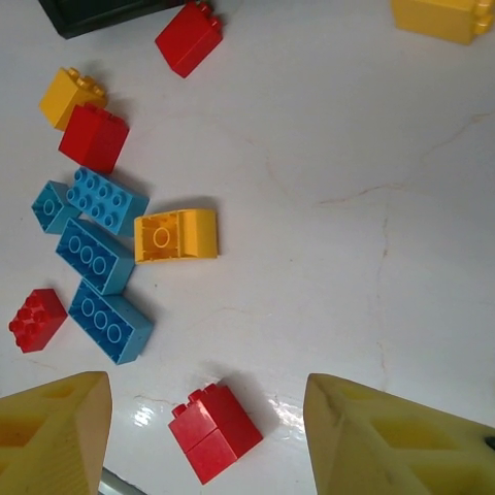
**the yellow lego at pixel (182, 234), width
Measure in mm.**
31

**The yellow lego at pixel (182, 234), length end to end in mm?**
55

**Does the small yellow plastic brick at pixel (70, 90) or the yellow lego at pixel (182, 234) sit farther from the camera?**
small yellow plastic brick

